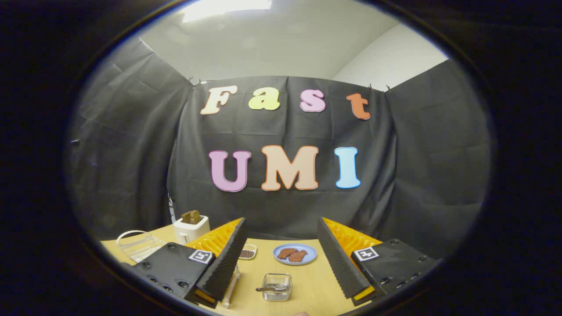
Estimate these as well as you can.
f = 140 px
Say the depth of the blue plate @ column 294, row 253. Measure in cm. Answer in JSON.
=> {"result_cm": 56.6}
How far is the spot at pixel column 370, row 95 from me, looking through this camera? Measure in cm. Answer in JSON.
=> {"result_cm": 98.5}
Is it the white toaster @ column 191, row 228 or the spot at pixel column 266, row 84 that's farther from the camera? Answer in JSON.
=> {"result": "spot at pixel column 266, row 84"}
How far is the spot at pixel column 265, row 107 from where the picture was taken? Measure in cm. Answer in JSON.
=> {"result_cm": 98.4}
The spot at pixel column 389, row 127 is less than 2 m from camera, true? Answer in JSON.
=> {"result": true}
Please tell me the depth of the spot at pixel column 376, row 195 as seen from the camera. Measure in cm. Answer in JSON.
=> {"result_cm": 83.7}
